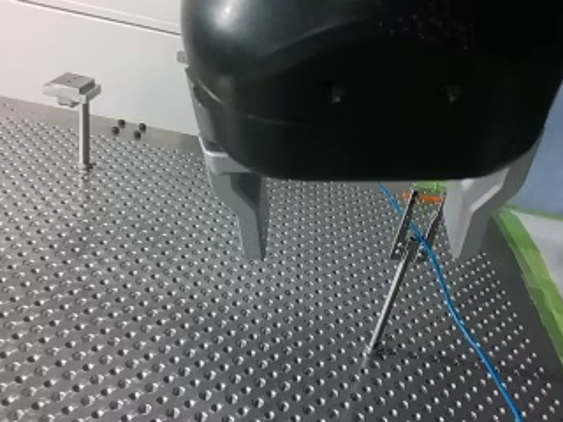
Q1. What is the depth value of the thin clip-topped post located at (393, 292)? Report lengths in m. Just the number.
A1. 0.45

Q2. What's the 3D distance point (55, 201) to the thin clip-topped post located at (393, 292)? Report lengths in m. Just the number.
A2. 0.38

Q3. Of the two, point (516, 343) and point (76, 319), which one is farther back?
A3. point (516, 343)

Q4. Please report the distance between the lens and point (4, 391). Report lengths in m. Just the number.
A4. 0.38

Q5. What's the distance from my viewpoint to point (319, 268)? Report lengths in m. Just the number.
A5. 0.58

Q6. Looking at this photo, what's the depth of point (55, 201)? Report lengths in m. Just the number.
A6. 0.60

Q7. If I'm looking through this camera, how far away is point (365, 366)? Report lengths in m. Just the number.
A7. 0.46

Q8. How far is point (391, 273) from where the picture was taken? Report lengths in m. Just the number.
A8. 0.60

